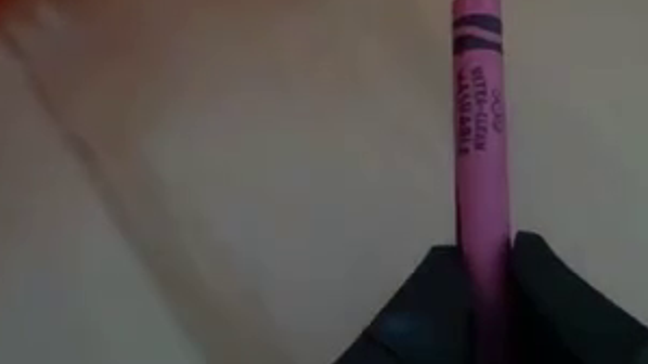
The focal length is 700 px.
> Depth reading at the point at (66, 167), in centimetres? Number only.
14.5
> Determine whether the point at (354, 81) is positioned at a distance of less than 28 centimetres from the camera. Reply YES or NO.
YES
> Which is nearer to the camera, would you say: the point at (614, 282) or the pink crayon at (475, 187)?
pink crayon at (475, 187)
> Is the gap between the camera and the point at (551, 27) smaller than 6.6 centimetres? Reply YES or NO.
NO
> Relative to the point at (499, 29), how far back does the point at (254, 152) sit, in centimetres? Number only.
3.7
